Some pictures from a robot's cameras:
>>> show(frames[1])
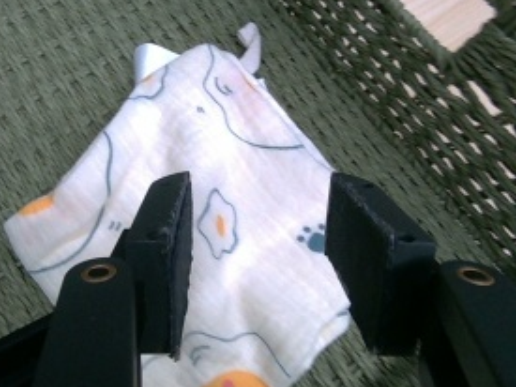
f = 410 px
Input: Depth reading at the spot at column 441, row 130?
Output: 8.1 in
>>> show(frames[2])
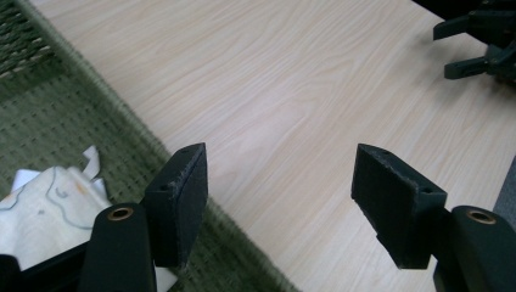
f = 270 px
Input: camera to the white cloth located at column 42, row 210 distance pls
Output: 8.3 in
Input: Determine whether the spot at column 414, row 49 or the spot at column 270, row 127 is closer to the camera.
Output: The spot at column 270, row 127
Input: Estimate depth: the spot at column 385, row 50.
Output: 15.6 in
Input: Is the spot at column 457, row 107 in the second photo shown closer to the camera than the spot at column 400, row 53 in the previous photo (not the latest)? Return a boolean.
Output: False
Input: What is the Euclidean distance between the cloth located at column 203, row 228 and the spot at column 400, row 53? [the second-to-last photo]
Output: 4.9 in
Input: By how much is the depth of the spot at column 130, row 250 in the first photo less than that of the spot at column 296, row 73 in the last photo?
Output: 10.9 in
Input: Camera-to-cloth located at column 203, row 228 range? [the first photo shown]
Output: 7.3 in
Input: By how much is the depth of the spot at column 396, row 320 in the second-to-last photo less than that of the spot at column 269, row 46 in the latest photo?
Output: 11.3 in
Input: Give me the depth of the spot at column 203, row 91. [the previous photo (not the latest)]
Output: 8.0 in
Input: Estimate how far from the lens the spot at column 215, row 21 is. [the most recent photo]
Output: 14.7 in
